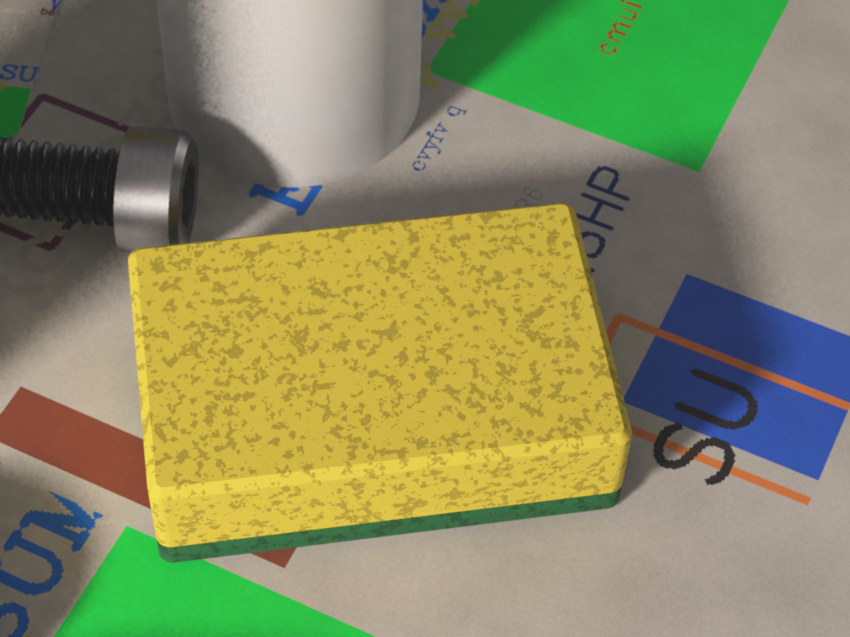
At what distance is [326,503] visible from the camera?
42.8 cm

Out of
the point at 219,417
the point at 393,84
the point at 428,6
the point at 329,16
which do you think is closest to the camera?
the point at 219,417

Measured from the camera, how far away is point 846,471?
1.501ft

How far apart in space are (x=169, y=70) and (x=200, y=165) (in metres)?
0.026

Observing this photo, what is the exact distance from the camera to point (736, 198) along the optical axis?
50.5 centimetres

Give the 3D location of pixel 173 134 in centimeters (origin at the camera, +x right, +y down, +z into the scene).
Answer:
(-6.1, -4.4, 47.5)

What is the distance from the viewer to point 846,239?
498 millimetres

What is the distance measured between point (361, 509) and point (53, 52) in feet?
0.564

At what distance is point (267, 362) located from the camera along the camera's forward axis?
43.5cm

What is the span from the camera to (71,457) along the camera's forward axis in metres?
0.455

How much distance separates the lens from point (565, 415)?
16.88 inches

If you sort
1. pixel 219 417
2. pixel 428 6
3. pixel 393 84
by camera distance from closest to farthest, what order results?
pixel 219 417 < pixel 393 84 < pixel 428 6

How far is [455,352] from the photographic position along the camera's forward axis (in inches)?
17.24

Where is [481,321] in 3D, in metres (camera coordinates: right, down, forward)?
(0.013, 0.001, 0.443)

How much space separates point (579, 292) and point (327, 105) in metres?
0.081

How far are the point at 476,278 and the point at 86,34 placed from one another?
0.488ft

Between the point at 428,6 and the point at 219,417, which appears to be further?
the point at 428,6

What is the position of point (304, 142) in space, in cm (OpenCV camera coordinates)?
(-3.0, -4.4, 49.0)

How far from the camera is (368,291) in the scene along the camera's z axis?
447 millimetres

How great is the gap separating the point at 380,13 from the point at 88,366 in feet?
0.356

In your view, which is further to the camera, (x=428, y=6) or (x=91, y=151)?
(x=428, y=6)
